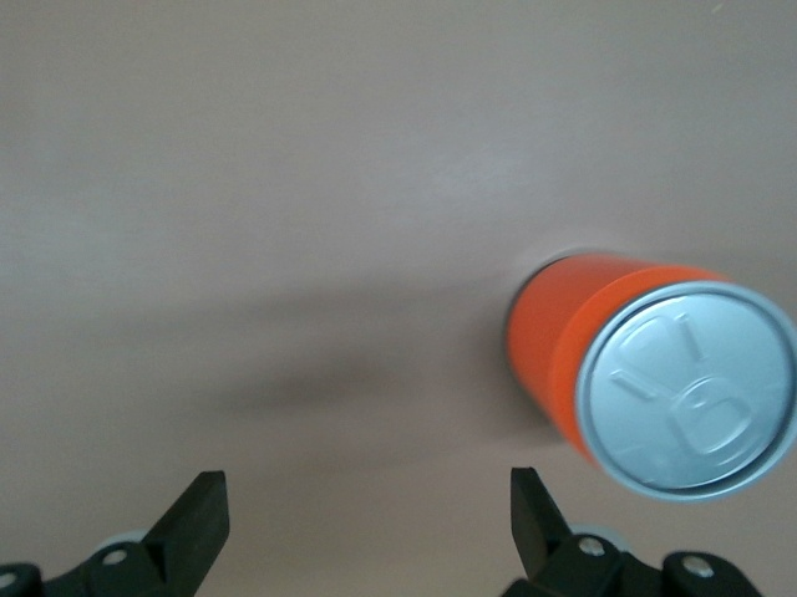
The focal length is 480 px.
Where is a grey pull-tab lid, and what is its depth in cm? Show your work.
Position in the image: (685, 394)
Edges: (686, 282), (686, 499)
Span in the image = 499 − 282 = 217 px
Physical span ≈ 16.3 cm
Depth = focal length × physical span ÷ span in the image = 480 × 16.3 ÷ 217 = 36.1 cm
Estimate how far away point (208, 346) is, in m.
0.55
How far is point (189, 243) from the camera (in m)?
0.53
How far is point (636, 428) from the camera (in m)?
0.35
